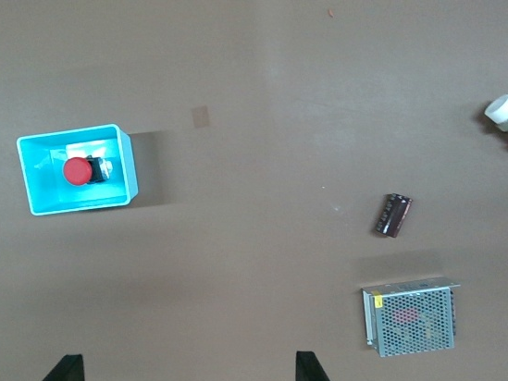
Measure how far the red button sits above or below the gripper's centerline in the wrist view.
Up by 11.4 centimeters
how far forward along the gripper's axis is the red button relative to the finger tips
~33.0 centimeters
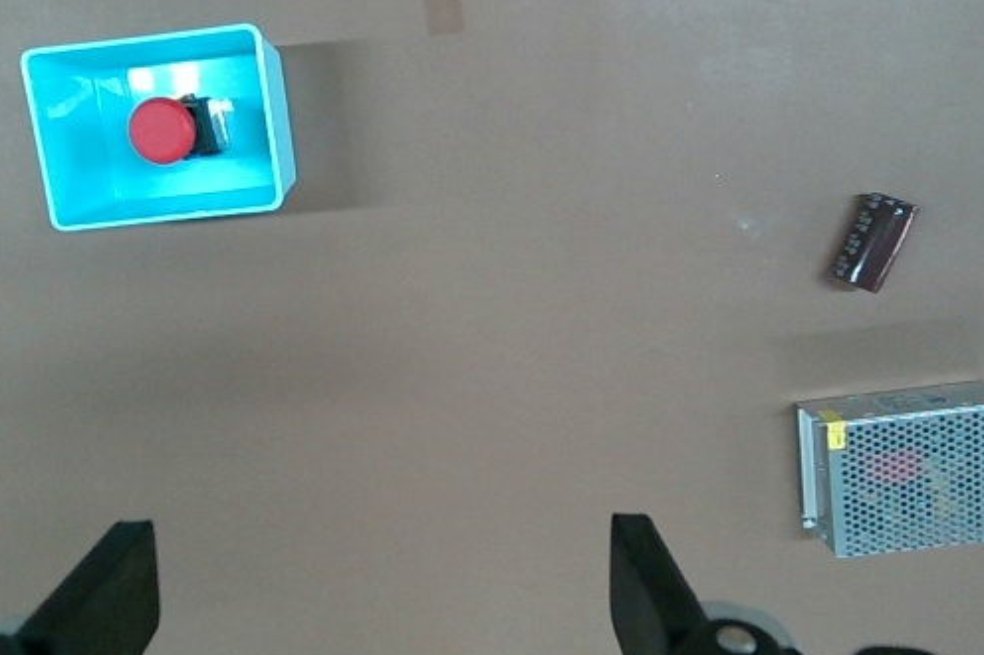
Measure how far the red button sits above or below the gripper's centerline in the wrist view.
Up by 10.3 centimeters
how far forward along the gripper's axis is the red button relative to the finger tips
~29.4 centimeters
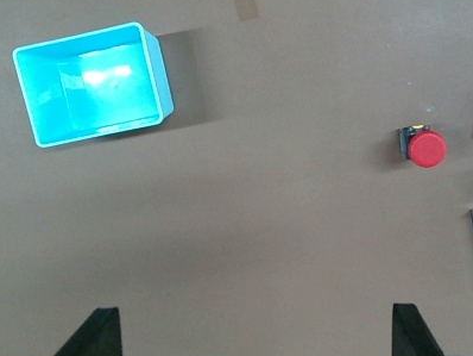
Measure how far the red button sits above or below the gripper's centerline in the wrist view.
Up by 2.8 centimeters
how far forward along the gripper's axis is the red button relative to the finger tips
~31.9 centimeters
